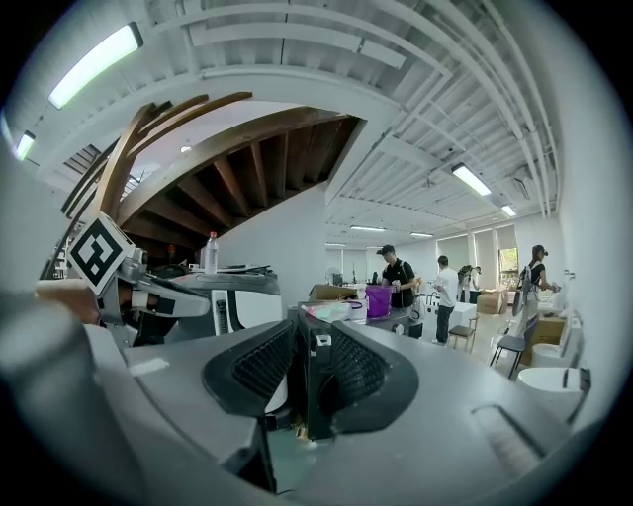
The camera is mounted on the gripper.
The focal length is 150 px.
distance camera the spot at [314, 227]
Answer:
210 cm.
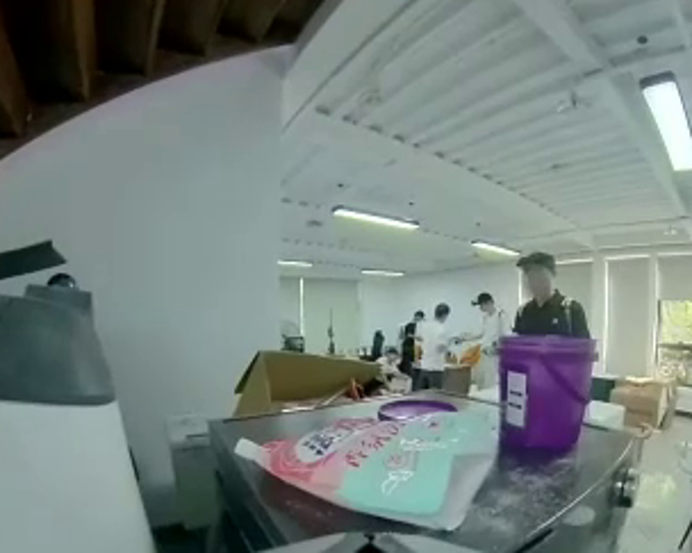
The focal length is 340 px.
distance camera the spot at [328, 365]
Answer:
115 cm.
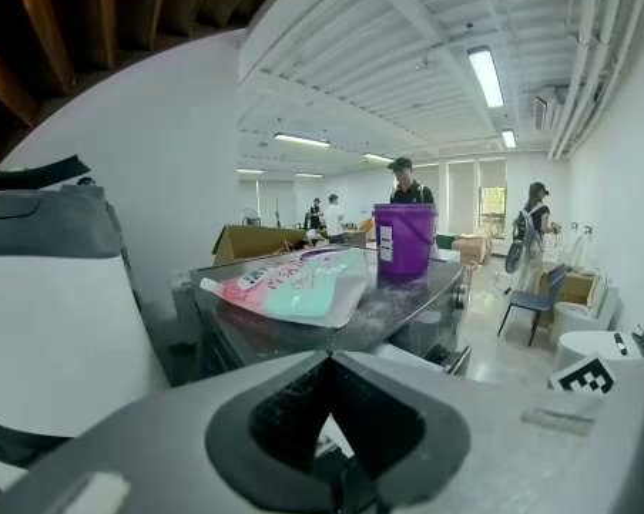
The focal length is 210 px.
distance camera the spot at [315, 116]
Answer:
293 cm.
